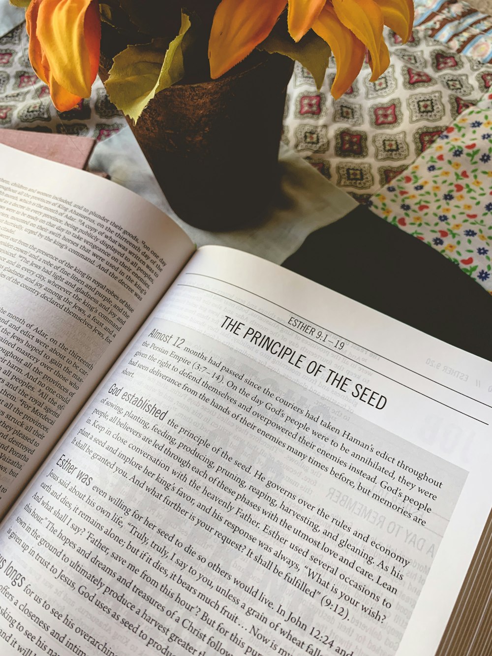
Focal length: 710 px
distance from the orange sunflower petal at (340, 49) to the green leaf at (146, 71) - 3.6 inches
distance from the surface at (340, 491) to the brown ceramic vase at (218, 143) - 8.0 inches
distance from the surface at (302, 222) to the surface at (192, 445) - 7.9 inches
the brown ceramic vase depth from viewpoint - 16.0 inches
how much farther the surface at (77, 244) is than the green leaf at (146, 71) - 3.1 inches
